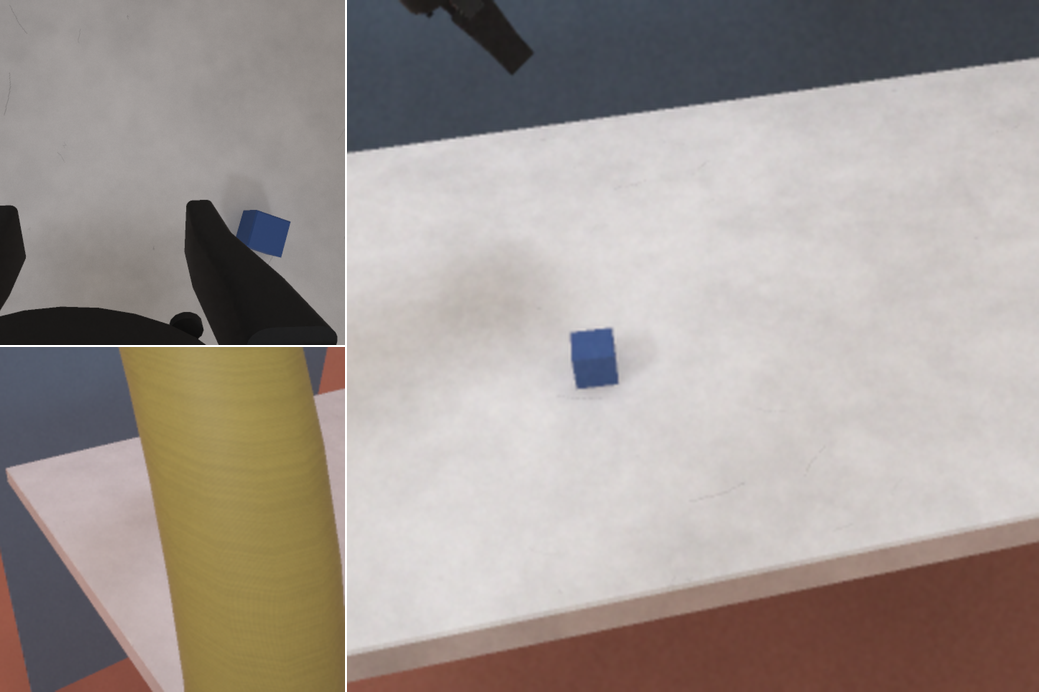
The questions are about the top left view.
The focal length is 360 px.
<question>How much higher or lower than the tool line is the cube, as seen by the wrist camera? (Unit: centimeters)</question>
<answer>On the wrist cam picture, the cube is away from where the fingers aim, vertically, by 9.3 centimetres down.</answer>
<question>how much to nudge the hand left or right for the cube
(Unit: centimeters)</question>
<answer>Lining my fingers up with the cube takes a sideways move of 10.8 centimetres to the right.</answer>
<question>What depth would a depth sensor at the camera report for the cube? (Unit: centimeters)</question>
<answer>From where the picture was taken, the cube is about 27.8 centimetres away.</answer>
